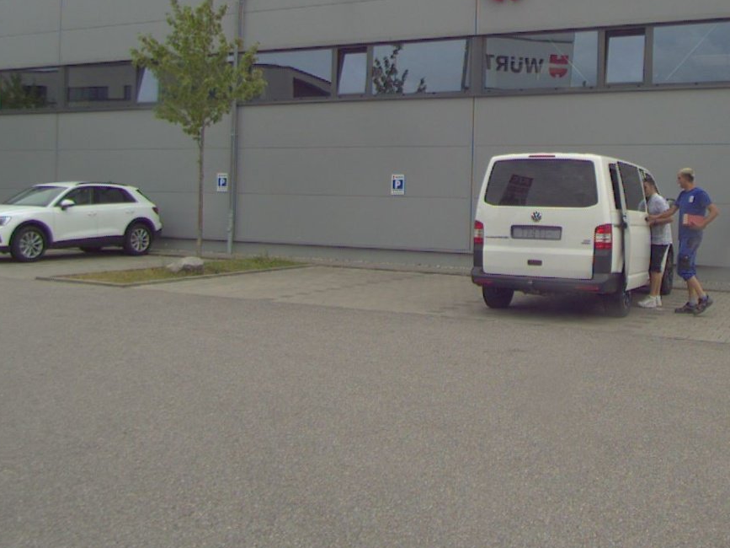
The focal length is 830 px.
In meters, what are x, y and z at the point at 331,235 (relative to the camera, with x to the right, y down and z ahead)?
(-0.71, -0.82, 18.18)

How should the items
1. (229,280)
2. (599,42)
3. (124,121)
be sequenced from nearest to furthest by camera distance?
(229,280), (599,42), (124,121)

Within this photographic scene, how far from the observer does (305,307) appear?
10294 millimetres

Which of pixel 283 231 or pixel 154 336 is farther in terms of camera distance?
pixel 283 231

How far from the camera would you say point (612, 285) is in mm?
9946

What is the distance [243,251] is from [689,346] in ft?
36.9

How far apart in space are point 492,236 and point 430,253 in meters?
6.90

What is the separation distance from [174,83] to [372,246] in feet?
17.6

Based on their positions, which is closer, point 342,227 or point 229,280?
point 229,280

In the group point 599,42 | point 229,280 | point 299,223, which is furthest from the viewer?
point 299,223

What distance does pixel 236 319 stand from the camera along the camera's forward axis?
948 cm

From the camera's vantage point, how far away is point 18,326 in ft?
29.8

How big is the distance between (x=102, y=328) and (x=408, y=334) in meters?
3.12

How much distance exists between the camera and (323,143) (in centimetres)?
1803

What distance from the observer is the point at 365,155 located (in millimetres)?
17567

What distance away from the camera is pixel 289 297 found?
434 inches

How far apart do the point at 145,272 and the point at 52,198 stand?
18.0ft

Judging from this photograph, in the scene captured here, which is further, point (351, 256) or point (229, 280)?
point (351, 256)

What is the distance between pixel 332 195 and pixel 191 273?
15.7ft

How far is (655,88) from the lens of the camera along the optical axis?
1431cm

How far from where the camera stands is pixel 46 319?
937 centimetres

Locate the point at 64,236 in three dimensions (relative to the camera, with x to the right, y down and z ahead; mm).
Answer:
(-6153, -780, 17926)

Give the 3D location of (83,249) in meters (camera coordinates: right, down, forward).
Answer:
(-6.12, -0.57, 19.02)
